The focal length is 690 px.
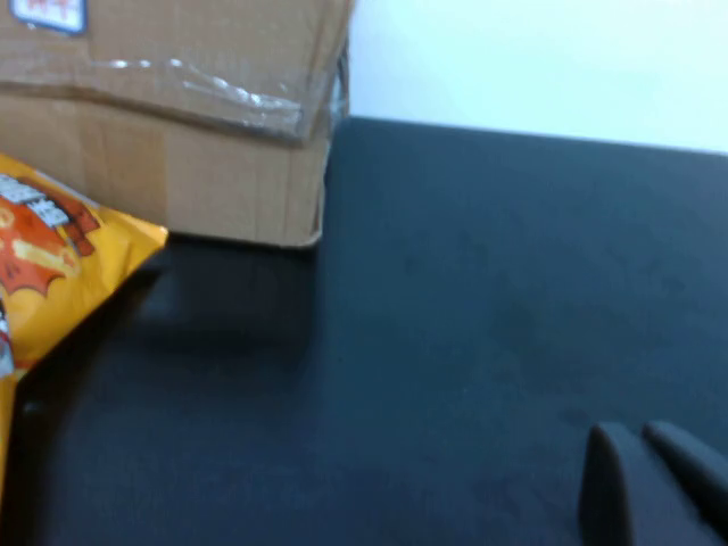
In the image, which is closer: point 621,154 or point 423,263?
point 423,263

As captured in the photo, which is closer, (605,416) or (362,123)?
(605,416)

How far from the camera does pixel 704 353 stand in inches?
17.71

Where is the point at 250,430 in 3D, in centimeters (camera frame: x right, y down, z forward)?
(-5.8, 7.4, 36.0)

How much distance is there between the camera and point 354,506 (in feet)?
1.092

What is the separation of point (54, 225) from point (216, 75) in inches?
4.95

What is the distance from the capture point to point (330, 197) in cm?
53.7

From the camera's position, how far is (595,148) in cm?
65.1

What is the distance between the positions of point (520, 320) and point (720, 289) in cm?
16.8

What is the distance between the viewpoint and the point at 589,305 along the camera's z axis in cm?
47.2

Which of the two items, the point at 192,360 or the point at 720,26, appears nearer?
the point at 192,360

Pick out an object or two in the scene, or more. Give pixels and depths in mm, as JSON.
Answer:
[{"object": "yellow bag", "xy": [47, 273], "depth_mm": 376}]

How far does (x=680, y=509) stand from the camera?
8.9cm

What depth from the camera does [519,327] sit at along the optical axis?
446mm

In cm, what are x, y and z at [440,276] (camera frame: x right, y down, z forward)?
(5.5, -0.8, 47.7)

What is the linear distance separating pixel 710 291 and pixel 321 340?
0.955 feet

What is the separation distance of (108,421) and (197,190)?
0.172 meters

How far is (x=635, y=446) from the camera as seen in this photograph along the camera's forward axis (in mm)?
104
